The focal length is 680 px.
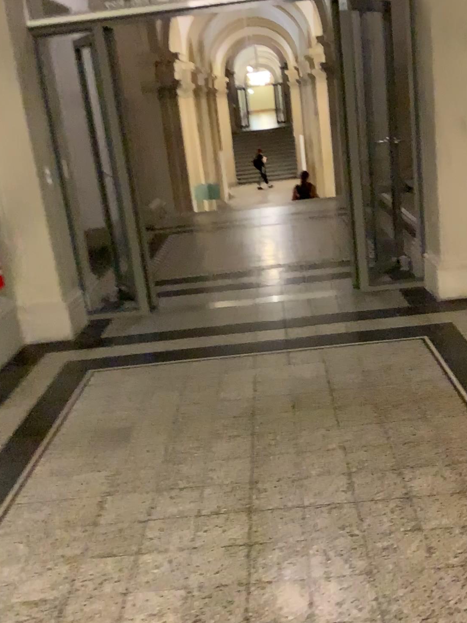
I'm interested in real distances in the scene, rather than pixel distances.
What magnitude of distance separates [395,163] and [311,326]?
4.61ft

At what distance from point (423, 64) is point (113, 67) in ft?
7.17

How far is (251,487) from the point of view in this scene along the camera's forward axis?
2812 millimetres

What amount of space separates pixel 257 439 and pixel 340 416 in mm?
430

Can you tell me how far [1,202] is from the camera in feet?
15.3

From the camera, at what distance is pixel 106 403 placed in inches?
149

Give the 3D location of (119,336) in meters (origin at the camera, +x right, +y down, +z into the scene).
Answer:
(-0.80, 0.17, 4.82)

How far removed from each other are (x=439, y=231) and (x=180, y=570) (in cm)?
312

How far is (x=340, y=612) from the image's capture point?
209 centimetres

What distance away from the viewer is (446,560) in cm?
226

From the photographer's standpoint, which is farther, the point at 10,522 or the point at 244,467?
the point at 244,467

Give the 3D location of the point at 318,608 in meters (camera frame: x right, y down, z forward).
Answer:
(0.26, 0.90, 2.12)

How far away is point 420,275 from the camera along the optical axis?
4.88 metres

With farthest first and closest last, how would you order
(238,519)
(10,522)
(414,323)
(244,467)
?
(414,323) → (244,467) → (10,522) → (238,519)

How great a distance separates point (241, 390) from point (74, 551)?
143 centimetres

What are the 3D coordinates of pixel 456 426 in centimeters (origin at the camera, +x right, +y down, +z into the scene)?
(100, 51, 307)

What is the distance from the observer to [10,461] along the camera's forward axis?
327 centimetres

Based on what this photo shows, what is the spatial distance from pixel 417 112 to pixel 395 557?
3273 millimetres

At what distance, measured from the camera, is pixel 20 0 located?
4.41 metres

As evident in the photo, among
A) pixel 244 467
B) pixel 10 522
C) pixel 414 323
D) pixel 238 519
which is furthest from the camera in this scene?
pixel 414 323

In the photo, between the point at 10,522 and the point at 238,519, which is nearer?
the point at 238,519

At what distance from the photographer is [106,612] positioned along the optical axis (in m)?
2.22
